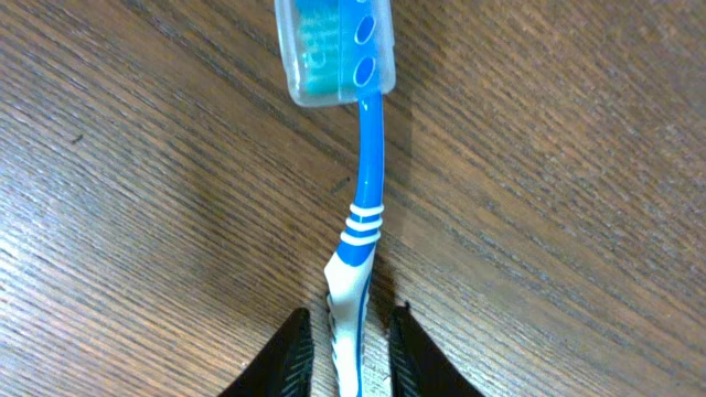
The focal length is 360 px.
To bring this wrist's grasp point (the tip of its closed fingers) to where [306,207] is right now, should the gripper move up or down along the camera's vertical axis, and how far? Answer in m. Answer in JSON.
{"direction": "up", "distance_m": 0.031}

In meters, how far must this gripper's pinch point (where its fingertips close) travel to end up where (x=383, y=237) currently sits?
0.03

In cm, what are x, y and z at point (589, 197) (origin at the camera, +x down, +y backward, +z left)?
(0.0, -10.2, -6.8)

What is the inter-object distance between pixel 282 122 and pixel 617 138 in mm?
93

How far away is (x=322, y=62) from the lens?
8.2cm

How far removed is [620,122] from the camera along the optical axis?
10.0 cm

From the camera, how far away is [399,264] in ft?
0.33

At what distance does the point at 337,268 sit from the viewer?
0.307 feet

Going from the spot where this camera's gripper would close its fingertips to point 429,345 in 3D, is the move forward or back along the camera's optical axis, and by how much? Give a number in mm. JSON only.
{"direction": "back", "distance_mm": 25}

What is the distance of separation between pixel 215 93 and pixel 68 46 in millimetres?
34

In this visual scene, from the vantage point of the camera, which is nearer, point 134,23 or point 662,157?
point 134,23

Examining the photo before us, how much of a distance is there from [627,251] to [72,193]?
0.15 metres

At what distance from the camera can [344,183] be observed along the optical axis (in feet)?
0.30

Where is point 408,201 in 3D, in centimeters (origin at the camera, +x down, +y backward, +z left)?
(0.1, -9.6, -1.5)

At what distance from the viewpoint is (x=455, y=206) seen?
0.322 ft

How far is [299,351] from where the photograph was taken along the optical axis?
0.08m

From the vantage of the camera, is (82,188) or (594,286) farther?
(594,286)

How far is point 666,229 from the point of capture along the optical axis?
10.7 centimetres

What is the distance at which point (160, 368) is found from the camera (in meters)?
0.10

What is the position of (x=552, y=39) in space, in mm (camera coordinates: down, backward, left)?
(-42, -94, -52)

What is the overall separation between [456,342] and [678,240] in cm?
7.5

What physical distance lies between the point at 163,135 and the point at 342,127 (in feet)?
0.14

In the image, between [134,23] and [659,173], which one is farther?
[659,173]

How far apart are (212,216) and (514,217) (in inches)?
3.22

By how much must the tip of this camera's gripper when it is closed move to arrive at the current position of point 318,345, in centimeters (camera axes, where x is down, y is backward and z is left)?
(0.8, -0.5, 0.9)
